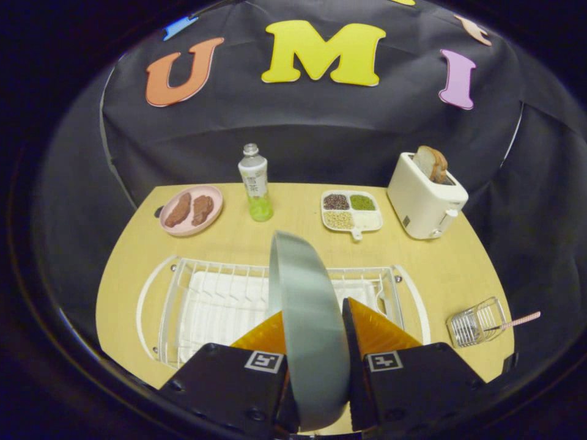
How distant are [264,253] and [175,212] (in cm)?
35.4

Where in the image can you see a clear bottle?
[255, 181]

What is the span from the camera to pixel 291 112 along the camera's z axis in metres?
0.515

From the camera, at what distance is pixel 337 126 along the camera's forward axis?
0.544 meters

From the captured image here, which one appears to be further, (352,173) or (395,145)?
(352,173)

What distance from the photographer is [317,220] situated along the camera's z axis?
1.725 feet

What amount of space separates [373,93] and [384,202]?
41.6cm

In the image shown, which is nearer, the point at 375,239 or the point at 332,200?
the point at 375,239

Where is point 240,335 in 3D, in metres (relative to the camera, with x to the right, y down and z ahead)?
(-0.107, 0.232, 0.286)

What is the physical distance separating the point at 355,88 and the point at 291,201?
1.494ft

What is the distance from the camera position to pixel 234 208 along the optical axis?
58.2 cm

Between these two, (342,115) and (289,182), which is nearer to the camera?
(342,115)

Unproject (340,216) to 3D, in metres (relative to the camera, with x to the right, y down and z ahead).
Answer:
(0.123, -0.012, 0.514)

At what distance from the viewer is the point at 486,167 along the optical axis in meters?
0.533

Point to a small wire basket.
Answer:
(476, 322)

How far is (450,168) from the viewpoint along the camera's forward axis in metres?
0.592

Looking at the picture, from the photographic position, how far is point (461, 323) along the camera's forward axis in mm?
220

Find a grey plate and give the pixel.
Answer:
(305, 318)

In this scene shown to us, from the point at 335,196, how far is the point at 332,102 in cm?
34.1

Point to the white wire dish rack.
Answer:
(207, 299)

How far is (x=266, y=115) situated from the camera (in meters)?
0.523

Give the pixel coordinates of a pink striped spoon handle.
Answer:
(520, 320)

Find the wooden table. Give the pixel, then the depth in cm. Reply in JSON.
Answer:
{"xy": [452, 269], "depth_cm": 36.5}
